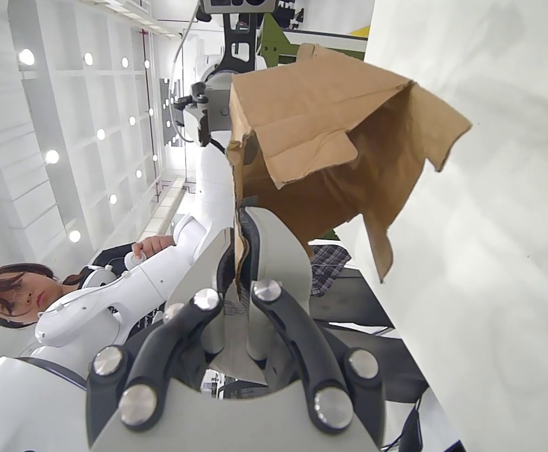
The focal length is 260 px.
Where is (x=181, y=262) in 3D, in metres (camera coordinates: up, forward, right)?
(-0.072, 0.492, -0.184)

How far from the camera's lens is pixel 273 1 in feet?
0.68

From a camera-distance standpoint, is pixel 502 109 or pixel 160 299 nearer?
pixel 502 109

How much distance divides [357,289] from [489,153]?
0.54 m

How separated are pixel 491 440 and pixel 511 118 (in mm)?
288

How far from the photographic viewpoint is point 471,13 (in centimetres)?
25.6

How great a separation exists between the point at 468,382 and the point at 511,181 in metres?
0.20

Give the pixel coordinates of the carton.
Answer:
[331, 135]

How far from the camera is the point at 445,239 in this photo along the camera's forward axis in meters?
0.30

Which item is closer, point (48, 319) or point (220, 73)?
point (220, 73)

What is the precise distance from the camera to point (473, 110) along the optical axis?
265 millimetres

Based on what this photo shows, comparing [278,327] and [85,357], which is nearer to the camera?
[278,327]

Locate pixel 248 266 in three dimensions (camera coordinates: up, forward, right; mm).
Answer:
(-17, 109, -12)

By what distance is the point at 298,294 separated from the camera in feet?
0.32

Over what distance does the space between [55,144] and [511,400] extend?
5107 mm

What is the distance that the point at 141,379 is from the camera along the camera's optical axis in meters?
0.06

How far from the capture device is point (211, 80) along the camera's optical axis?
0.805 feet

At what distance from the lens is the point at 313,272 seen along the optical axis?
72.9cm
